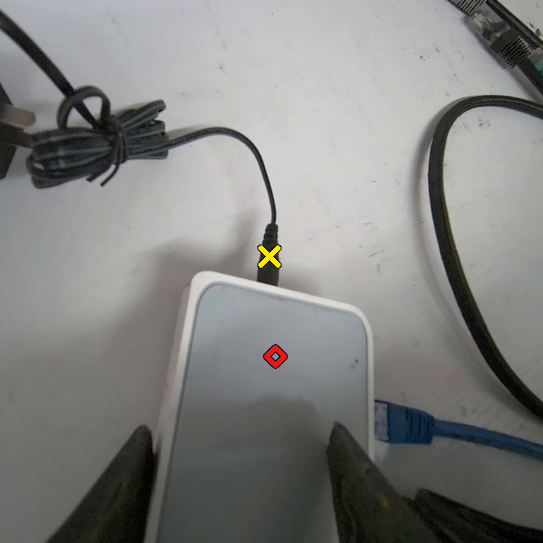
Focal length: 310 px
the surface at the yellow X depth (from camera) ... 4.6 in
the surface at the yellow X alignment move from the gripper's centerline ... right: 0.5 in, up: 1.5 in
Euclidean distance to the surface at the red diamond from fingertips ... 1.1 in
